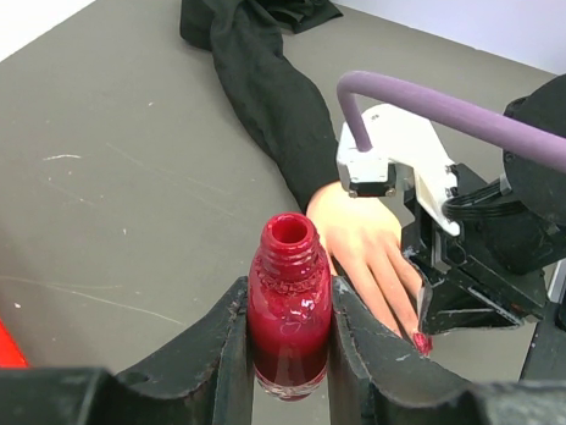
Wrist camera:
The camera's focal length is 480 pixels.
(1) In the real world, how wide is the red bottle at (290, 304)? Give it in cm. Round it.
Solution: I'd estimate 2 centimetres.
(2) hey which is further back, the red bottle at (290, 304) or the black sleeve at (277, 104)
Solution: The black sleeve lies farther out.
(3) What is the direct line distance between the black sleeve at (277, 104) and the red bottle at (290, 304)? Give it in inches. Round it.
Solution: I get 17 inches.
